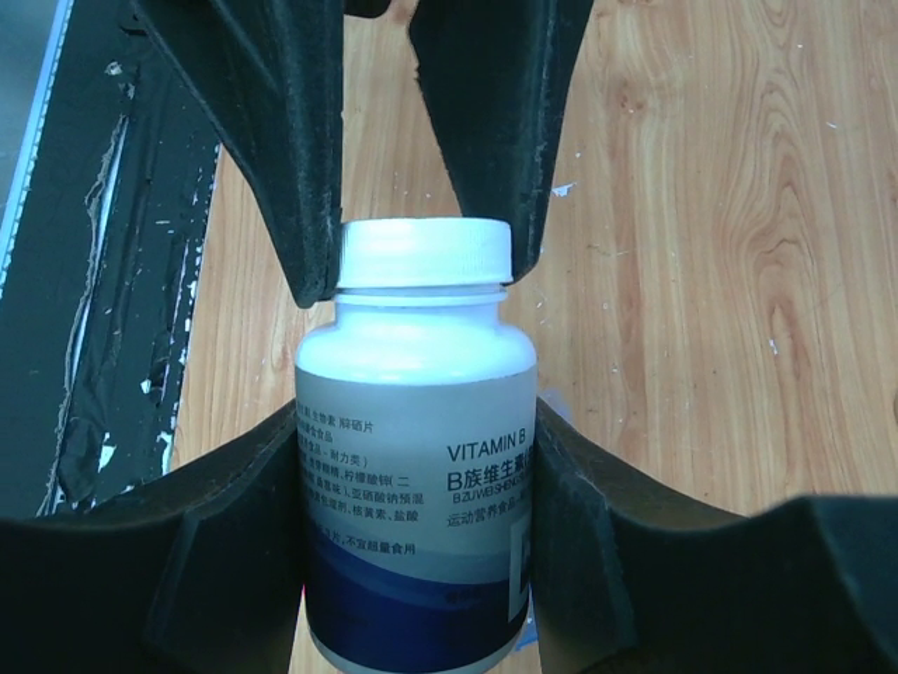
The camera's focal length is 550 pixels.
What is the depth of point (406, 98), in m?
0.368
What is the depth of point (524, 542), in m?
0.108
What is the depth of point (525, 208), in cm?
10.8
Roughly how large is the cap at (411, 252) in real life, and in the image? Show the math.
Actual size ≈ 3.3 cm
Opposite edges: (342, 254), (512, 250)
Size in pixels = √((512 - 342)² + (254 - 250)²) = 170 px
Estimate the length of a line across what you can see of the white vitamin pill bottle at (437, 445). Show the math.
Actual size ≈ 4.5 cm
Opposite edges: (300, 445), (532, 445)
Size in pixels = 532 - 300 = 232 px
